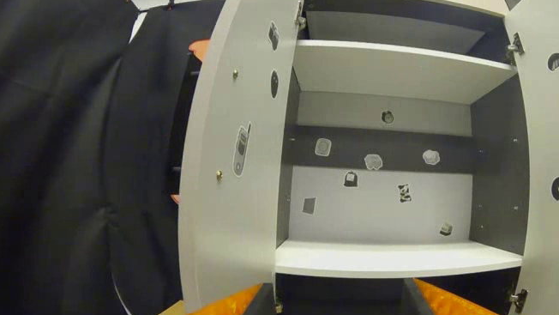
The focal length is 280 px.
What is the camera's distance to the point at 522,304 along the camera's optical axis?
27.0 cm

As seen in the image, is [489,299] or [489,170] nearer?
[489,299]

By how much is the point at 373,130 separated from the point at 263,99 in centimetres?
41.9

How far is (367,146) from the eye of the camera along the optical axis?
0.655 m

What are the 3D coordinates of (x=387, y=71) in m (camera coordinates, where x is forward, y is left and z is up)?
(0.523, -0.223, 0.210)

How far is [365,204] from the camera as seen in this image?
2.120 ft

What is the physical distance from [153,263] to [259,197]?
0.903 metres

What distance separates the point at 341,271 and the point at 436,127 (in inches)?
19.20

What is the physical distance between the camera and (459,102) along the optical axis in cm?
60.2

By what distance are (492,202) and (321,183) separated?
423mm

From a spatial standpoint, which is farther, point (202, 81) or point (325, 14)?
point (325, 14)

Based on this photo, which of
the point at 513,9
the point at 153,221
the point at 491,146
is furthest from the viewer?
the point at 153,221

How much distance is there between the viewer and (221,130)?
0.713ft

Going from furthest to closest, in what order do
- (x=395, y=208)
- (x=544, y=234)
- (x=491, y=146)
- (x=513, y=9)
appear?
(x=395, y=208), (x=491, y=146), (x=513, y=9), (x=544, y=234)

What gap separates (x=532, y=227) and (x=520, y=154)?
0.549 feet

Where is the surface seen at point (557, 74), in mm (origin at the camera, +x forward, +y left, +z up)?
(247, -433, 161)

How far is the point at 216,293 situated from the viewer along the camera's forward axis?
0.196 meters

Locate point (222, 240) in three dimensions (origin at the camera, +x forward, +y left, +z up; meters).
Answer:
(0.220, 0.051, -0.078)

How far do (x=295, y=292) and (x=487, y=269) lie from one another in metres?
0.505

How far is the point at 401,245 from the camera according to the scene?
1.895 feet

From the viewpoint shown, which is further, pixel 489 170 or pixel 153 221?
pixel 153 221

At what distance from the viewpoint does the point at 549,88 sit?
0.273 metres

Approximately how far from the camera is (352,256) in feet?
1.609
